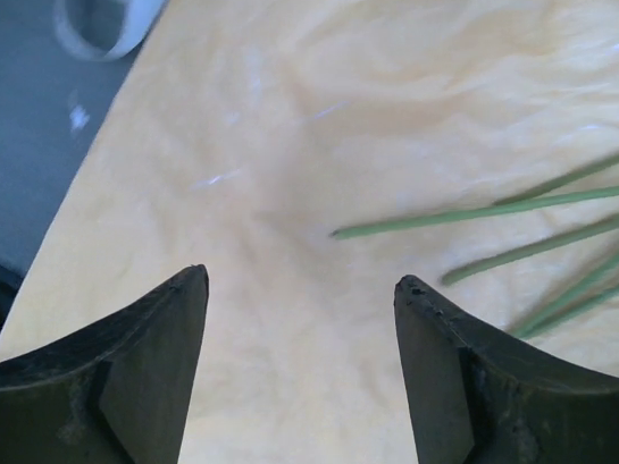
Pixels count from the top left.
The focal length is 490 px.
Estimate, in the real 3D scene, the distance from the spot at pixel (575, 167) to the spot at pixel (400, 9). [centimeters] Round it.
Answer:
The distance is about 12 cm.
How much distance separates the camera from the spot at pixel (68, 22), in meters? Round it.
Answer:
Estimated at 0.26 m.
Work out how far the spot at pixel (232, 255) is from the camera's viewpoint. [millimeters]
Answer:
That's 273 mm.
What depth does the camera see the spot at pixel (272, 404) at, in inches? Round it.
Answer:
I'd estimate 11 in.
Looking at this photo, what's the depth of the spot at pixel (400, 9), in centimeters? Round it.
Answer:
I'd say 24 cm.
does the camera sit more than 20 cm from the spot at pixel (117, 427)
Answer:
No
